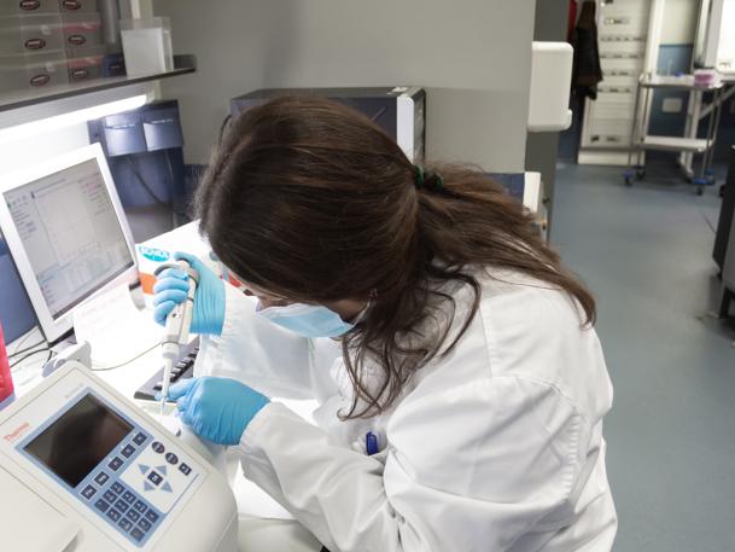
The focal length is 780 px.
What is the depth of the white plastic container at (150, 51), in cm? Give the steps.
Edge pixels: (148, 17), (148, 76)
Actual span ≈ 14.3 cm
Span in the image = 76 − 17 = 59 px
Distance from the camera = focal length × actual span / span in the image = 780 × 14.3 / 59 = 189.1 cm
